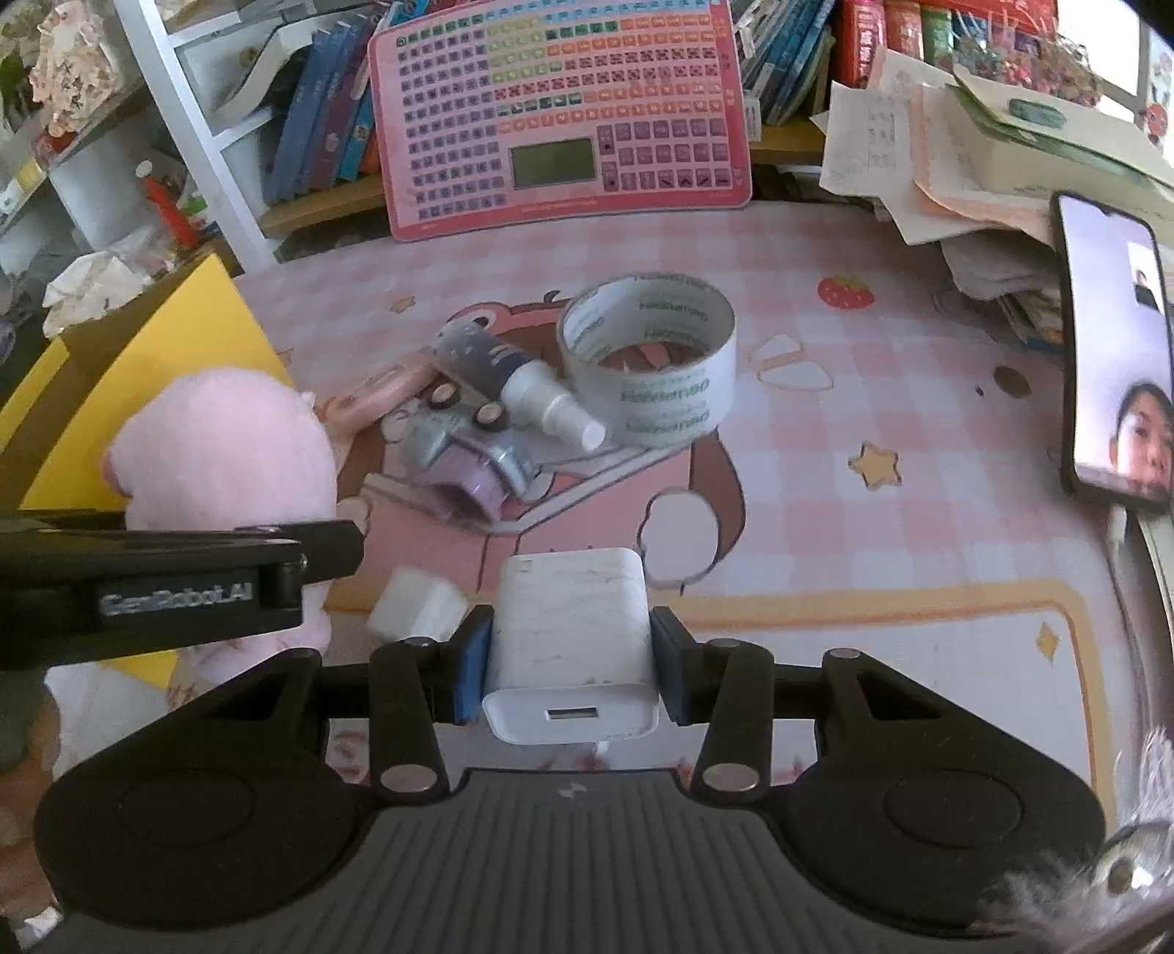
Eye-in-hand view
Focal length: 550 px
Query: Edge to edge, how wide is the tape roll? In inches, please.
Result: About 3.0 in.
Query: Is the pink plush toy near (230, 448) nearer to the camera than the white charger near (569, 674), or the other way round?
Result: The white charger.
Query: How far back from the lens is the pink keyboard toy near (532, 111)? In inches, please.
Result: About 14.5 in.
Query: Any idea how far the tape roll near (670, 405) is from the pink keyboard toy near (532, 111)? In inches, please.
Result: About 12.4 in.
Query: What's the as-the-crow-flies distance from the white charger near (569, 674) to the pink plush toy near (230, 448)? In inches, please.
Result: About 4.5 in.
